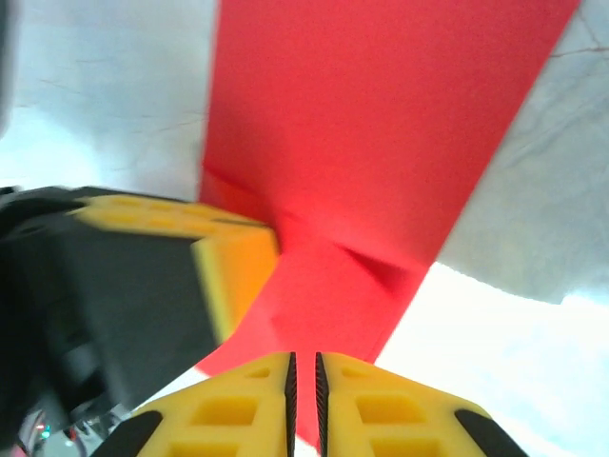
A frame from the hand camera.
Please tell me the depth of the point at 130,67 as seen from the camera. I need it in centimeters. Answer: around 15.5cm
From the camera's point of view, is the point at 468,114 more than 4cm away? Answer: yes
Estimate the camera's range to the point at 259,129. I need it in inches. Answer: around 5.1in
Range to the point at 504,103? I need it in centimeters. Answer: around 8.6cm
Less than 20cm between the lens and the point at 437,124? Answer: yes
